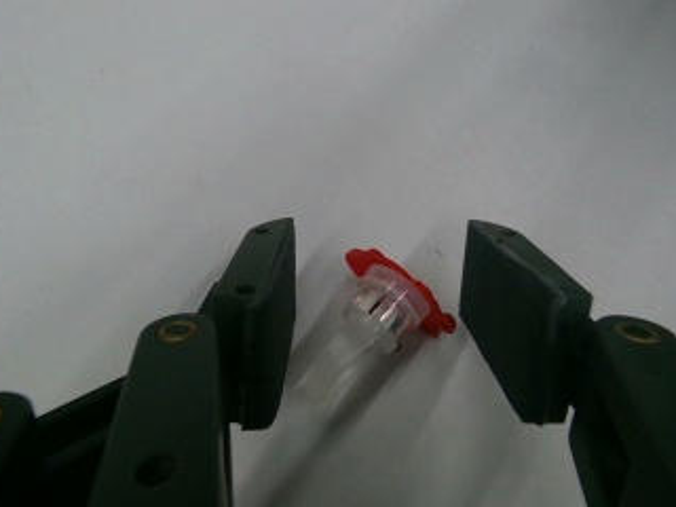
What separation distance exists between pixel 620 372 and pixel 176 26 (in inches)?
5.05

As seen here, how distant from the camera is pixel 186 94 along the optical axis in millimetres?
115

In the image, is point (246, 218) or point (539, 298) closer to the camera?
point (539, 298)

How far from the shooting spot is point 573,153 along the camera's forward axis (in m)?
0.122

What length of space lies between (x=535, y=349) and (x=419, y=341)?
3.1 cm

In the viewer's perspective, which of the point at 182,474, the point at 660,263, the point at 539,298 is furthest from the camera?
the point at 660,263

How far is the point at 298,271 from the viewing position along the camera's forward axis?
0.101m

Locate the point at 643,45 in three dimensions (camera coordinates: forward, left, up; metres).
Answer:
(0.141, -0.097, 0.066)

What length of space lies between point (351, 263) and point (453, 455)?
0.043 metres

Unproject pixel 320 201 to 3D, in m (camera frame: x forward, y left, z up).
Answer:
(0.107, 0.004, 0.012)

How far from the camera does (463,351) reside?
0.319 ft

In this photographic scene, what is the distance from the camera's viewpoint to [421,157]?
11.6 cm

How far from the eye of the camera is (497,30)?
13.6 centimetres

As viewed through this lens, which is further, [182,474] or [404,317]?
[404,317]

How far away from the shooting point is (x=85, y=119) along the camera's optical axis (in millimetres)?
109

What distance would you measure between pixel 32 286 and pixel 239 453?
5.3cm

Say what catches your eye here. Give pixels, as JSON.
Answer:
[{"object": "small clear tube", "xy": [355, 343]}]

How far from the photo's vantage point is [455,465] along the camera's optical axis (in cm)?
8.8
